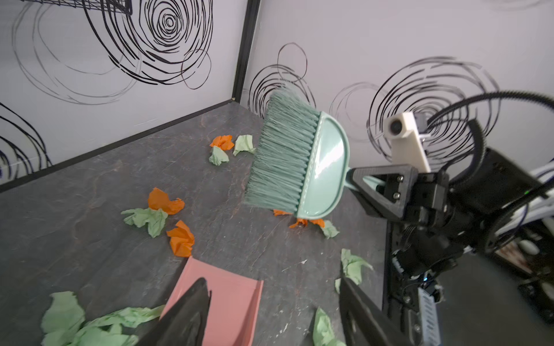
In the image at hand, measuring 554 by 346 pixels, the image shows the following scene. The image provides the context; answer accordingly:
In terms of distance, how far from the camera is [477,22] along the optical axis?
0.46m

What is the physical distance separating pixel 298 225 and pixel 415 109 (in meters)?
0.49

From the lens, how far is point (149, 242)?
1.184ft

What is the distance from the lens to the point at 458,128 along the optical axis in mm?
562

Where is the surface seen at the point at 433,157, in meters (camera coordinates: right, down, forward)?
(0.515, -0.056, 0.626)

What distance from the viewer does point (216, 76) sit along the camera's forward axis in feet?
2.33

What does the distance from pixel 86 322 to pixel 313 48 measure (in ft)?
2.63

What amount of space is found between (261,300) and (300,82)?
2.166 feet

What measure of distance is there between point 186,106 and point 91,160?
0.31 metres

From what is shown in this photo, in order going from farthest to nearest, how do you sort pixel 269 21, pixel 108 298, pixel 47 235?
1. pixel 269 21
2. pixel 47 235
3. pixel 108 298

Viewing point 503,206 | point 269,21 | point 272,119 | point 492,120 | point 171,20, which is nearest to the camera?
point 272,119

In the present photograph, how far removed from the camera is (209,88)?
71.0 cm

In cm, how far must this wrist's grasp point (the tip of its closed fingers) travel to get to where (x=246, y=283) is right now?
30.9

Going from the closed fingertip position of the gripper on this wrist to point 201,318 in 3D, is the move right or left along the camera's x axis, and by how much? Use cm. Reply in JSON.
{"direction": "left", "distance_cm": 3.2}

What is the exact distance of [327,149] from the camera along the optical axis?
228 mm

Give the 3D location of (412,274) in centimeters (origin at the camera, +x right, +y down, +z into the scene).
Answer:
(33.6, 22.6, 47.2)

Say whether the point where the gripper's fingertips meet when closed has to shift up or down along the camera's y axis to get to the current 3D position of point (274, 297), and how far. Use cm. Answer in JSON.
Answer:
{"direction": "down", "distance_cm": 16.4}

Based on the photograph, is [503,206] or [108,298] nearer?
[503,206]

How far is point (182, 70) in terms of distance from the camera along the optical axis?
580mm

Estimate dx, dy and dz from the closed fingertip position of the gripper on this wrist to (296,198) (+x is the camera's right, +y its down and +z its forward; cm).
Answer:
(2.4, -2.8, 11.6)

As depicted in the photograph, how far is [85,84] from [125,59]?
9.6cm

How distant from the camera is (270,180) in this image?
201mm

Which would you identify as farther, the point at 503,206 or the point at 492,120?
the point at 492,120

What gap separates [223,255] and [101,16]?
0.49 m

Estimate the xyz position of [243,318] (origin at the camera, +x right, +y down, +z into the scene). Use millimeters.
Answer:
(-53, 227, 329)

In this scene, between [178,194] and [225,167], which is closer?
[178,194]

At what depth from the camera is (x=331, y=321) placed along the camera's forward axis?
37.0 centimetres
